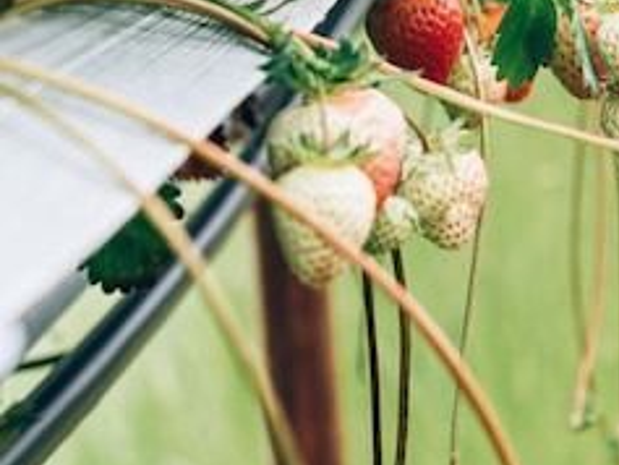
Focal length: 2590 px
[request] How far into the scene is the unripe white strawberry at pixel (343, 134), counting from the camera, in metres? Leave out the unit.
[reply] 0.633
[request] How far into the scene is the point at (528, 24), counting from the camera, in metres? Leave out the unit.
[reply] 0.740
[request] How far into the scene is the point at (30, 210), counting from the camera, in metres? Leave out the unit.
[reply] 0.542
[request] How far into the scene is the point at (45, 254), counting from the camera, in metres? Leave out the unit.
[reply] 0.526
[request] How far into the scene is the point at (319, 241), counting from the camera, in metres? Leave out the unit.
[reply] 0.616
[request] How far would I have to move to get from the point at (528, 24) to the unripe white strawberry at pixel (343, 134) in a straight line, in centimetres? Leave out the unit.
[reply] 11.9
